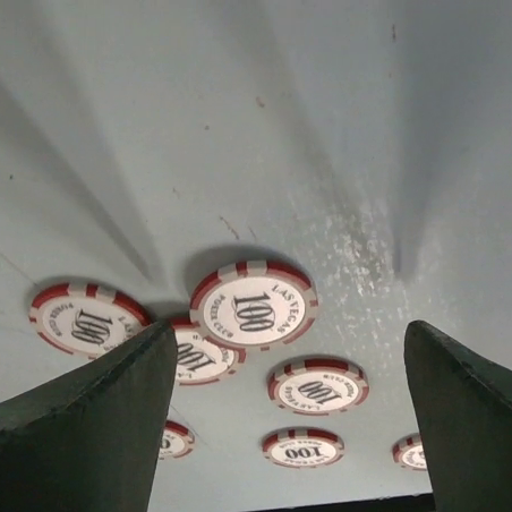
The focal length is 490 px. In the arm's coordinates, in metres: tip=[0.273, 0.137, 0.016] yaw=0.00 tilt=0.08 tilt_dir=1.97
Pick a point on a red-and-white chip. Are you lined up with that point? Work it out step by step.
Red-and-white chip: pixel (255, 303)
Going straight down, the gripper lands at: (289, 311)
Error right in the image ≈ -0.010 m
Error up in the image ≈ 0.005 m
Image right, in the arm's axes = (cos(yaw), sin(yaw)) = (cos(0.00), sin(0.00)) = (1.000, 0.000)
Image up, in the arm's axes = (-sin(yaw), cos(yaw)) = (0.000, 1.000)
Move = error right × image right + error up × image up = -0.010 × (1.000, 0.000) + 0.005 × (0.000, 1.000) = (-0.010, 0.005) m
Goal = tip + move = (0.273, 0.137) + (-0.010, 0.005) = (0.263, 0.142) m
Distance to move = √((-0.010)² + 0.005²) = 0.011 m
Lined up (within 0.02 m)? 0.011 < 0.02, so yes
